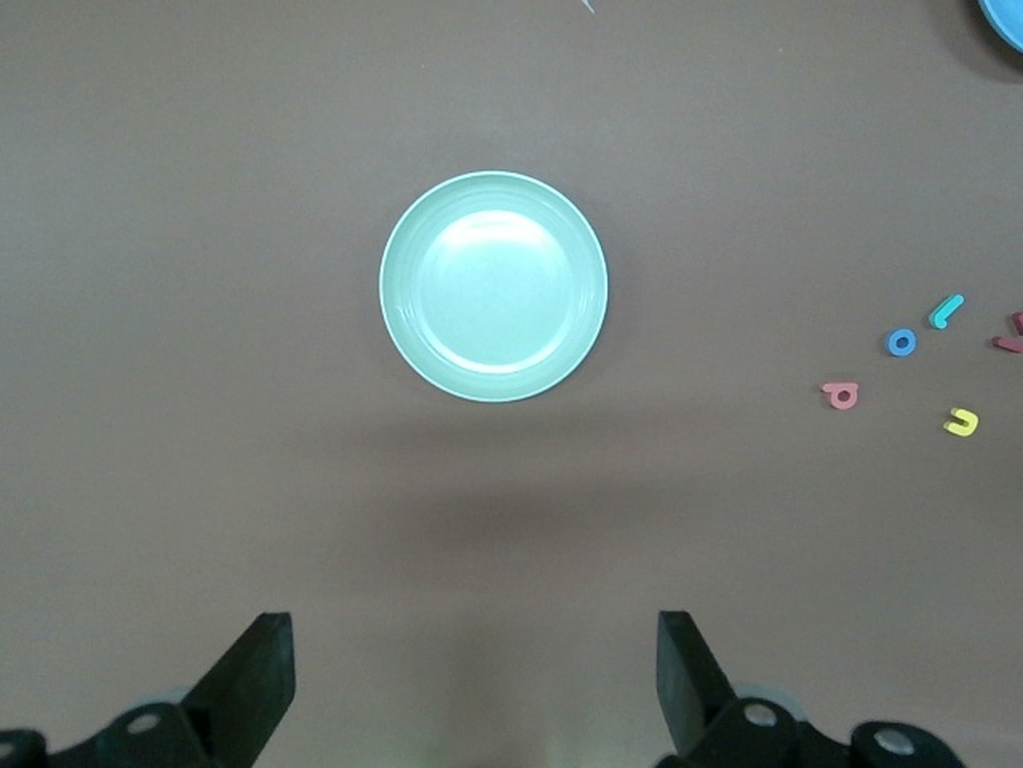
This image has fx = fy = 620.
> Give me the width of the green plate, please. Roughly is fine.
Roughly 8 inches.
